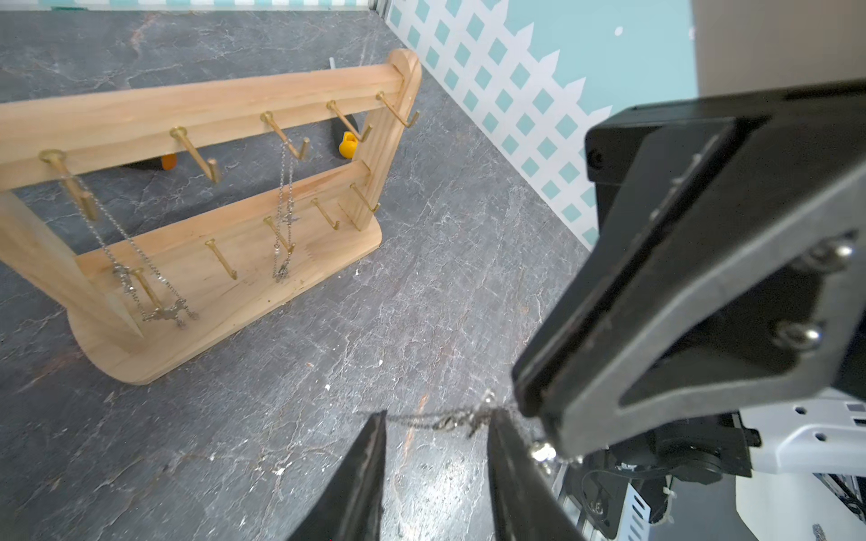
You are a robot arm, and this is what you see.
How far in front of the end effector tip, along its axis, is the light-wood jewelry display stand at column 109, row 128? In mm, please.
65 mm.
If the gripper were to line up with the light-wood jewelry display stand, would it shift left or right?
Left.
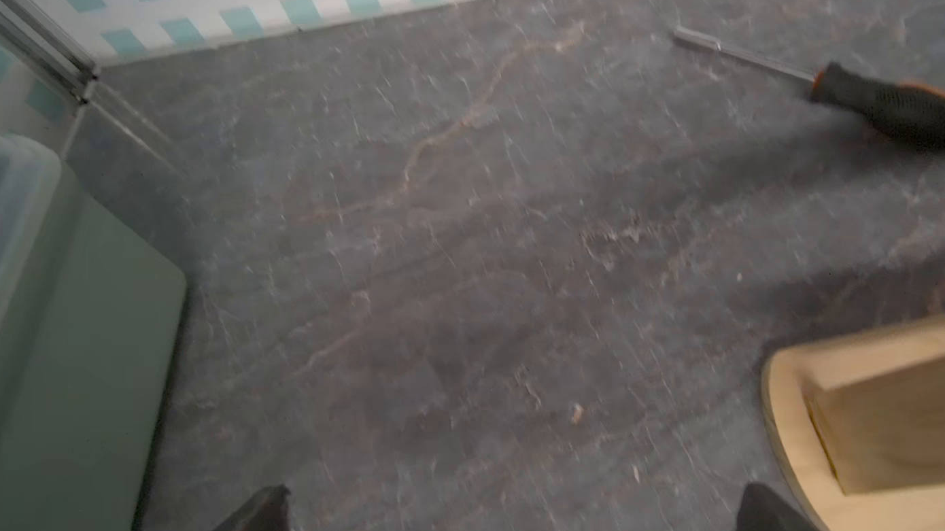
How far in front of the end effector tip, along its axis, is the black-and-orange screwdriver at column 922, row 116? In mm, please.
214 mm.
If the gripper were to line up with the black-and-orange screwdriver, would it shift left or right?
Right.
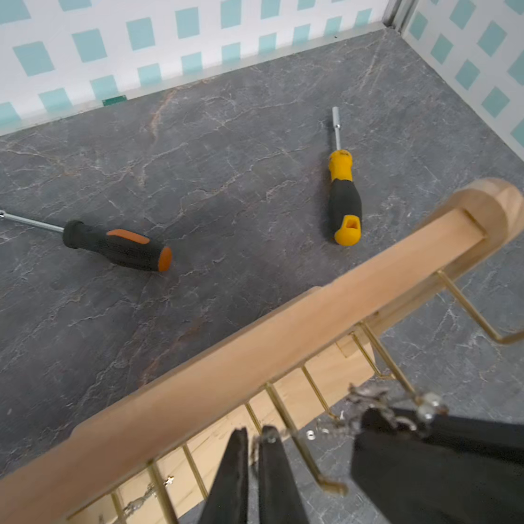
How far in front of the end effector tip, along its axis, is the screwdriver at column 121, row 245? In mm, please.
193 mm.
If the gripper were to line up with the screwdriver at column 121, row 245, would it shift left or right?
Left.
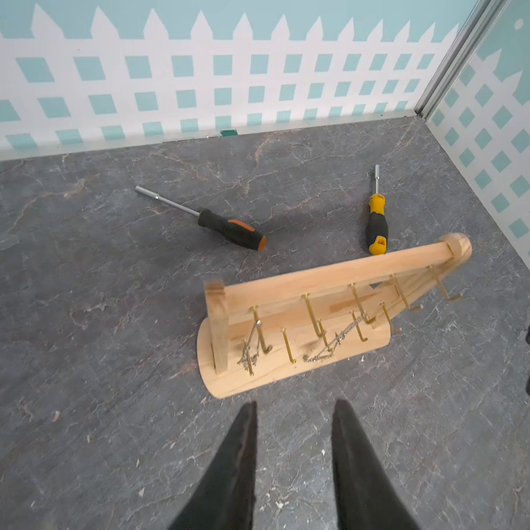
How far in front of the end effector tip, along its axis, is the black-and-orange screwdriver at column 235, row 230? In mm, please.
313 mm.
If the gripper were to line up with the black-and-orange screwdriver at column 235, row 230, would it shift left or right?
Left.
